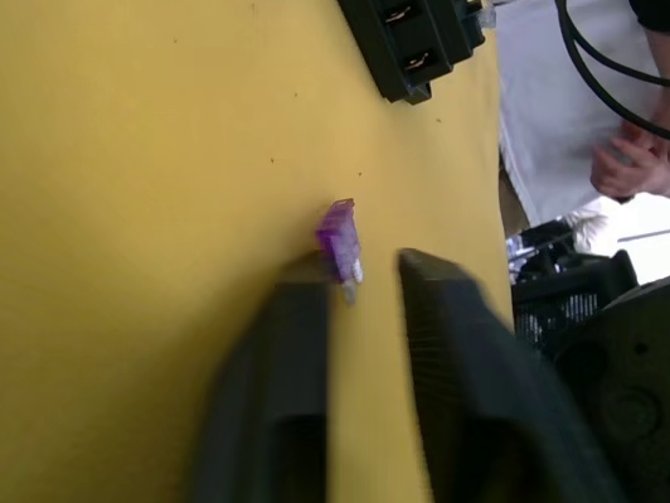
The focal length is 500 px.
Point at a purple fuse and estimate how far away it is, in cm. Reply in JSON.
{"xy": [340, 238], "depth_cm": 9.7}
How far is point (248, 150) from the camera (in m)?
0.094
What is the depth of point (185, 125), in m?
0.082
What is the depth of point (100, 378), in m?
0.060
